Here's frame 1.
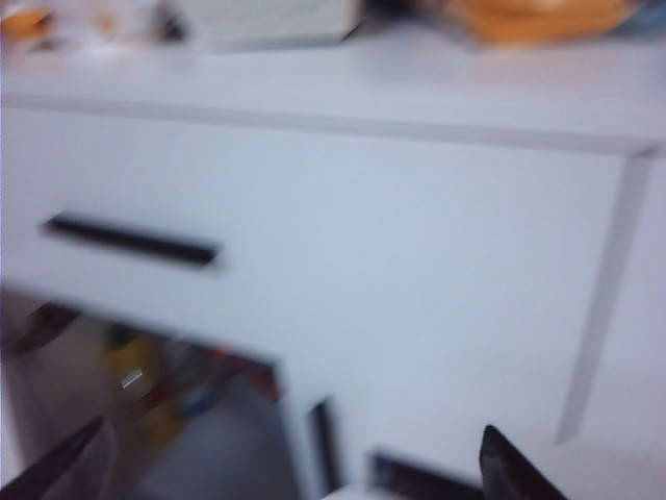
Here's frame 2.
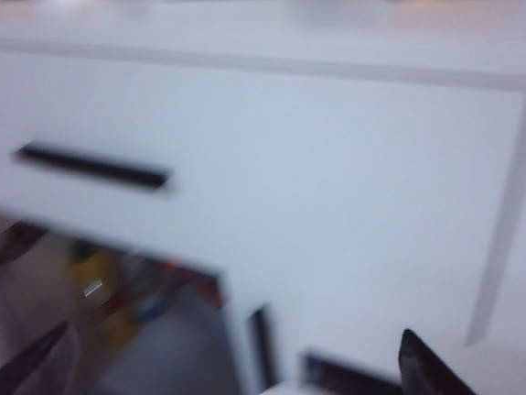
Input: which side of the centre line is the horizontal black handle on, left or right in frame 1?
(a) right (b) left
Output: b
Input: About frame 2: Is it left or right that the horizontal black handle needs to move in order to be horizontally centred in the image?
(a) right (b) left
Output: a
